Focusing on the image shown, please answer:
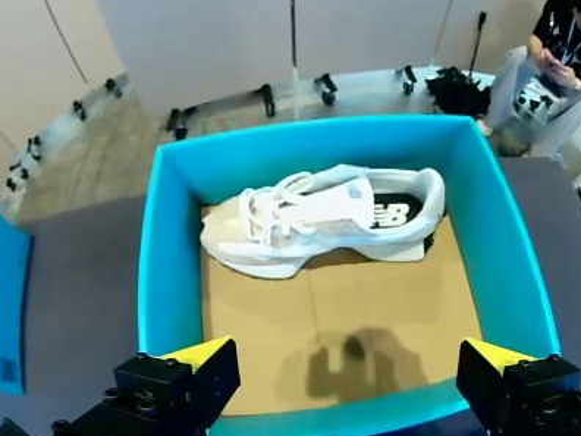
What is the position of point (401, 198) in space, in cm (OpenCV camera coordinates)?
(13.6, -2.4, 36.5)

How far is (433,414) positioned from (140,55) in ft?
5.160

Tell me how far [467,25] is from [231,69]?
1.288m

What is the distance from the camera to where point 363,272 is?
0.377m

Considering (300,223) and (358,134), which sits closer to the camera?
(300,223)

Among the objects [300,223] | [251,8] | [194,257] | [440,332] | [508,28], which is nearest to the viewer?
[300,223]

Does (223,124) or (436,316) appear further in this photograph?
(223,124)

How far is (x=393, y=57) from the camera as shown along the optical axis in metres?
1.480

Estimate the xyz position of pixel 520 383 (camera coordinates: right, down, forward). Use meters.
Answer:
(0.061, 0.046, 0.058)

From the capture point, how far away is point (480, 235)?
0.321 metres

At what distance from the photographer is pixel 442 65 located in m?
1.541

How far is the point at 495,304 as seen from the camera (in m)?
0.291

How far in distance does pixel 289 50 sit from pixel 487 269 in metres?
1.394

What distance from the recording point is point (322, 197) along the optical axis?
1.074 ft

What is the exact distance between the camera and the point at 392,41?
1.376 m

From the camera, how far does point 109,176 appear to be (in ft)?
5.009

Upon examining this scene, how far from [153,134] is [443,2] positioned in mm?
1711

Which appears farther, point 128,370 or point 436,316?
point 436,316

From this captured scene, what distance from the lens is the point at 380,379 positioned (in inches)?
12.38

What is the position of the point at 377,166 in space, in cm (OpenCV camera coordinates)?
(11.3, -6.8, 39.0)

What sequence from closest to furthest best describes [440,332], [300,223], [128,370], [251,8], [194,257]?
1. [128,370]
2. [300,223]
3. [440,332]
4. [194,257]
5. [251,8]

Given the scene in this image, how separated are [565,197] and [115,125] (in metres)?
2.199

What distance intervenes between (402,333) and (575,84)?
4.140 feet
